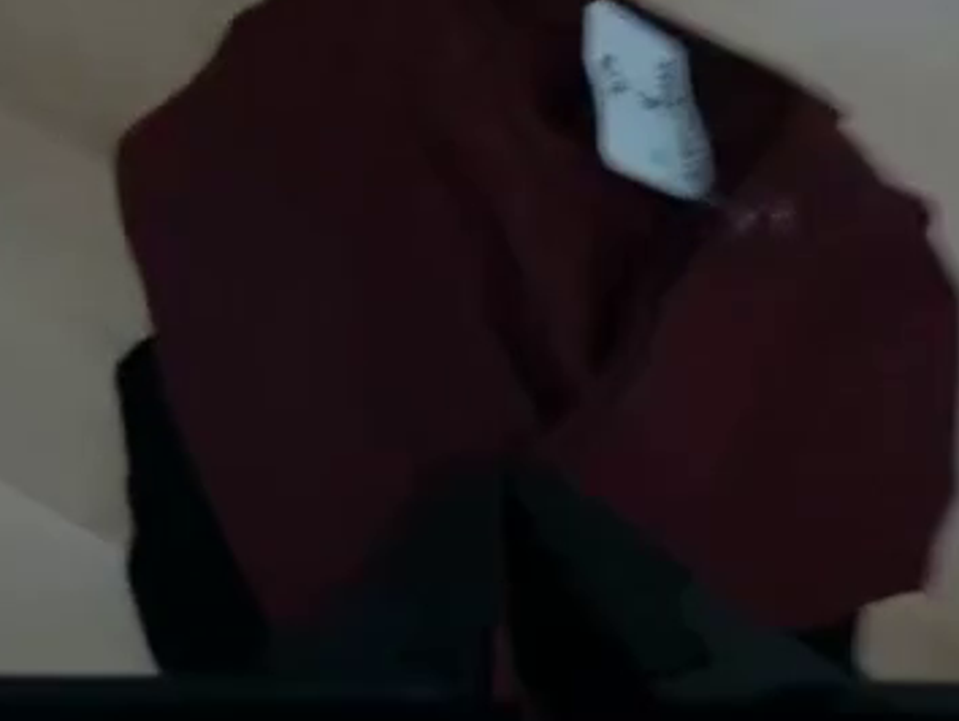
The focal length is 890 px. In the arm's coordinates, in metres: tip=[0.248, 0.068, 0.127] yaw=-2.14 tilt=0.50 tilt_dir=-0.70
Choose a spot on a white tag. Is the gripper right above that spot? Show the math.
White tag: at (656, 147)
Spot straight below the gripper: (419, 473)
Gap right in the image ≈ 0.058 m
Gap up in the image ≈ 0.081 m
Image right, in the arm's axes = (cos(yaw), sin(yaw)) = (cos(-2.14), sin(-2.14)) = (-0.539, -0.842)
Image up, in the arm's axes = (-sin(yaw), cos(yaw)) = (0.842, -0.539)
Move = gap right · image right + gap up · image up = 0.058 · (-0.539, -0.842) + 0.081 · (0.842, -0.539) = (0.037, -0.092) m
Target = tip + move = (0.248, 0.068) + (0.037, -0.092) = (0.285, -0.024) m
Distance to move = √(0.037² + (-0.092)²) = 0.099 m
Lined up (within 0.02 m)? 0.099 ≥ 0.02, so no
